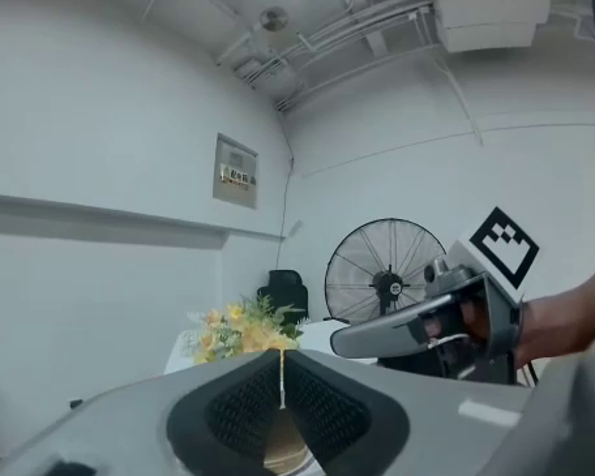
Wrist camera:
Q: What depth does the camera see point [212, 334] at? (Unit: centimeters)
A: Roughly 26.4 centimeters.
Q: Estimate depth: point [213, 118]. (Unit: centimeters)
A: About 137.5 centimeters.
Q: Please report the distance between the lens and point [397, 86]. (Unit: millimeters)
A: Maybe 1526 millimeters.
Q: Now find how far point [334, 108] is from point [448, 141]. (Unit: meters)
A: They're about 1.149 meters apart.
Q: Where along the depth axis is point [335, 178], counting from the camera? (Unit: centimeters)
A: Looks like 181.9 centimeters.
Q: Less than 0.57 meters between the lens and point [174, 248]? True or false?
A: false
